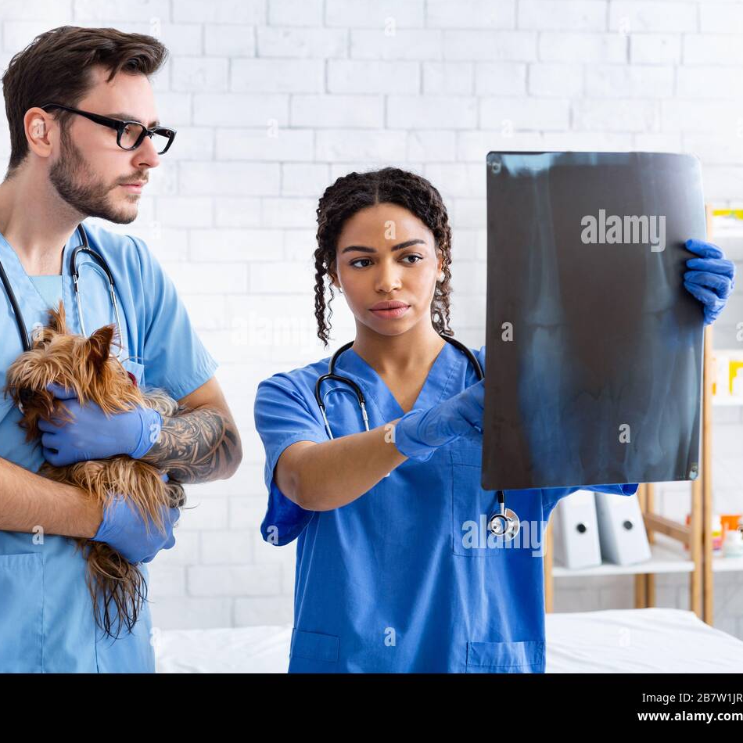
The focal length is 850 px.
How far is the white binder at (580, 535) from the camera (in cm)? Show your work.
Endpoints: (570, 494), (578, 570)
Real size: about 26.8 cm
Size in pixels = sqrt((578 - 570)^2 + (570 - 494)^2) = 76 px
Distance from the camera = focal length * real size / size in pixels = 850 * 26.8 / 76 = 299.7 cm
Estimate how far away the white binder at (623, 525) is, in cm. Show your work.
Endpoints: (619, 495), (627, 566)
Real size: about 25.2 cm
Size in pixels = sqrt((627 - 619)^2 + (566 - 495)^2) = 71 px
Distance from the camera = focal length * real size / size in pixels = 850 * 25.2 / 71 = 301.7 cm
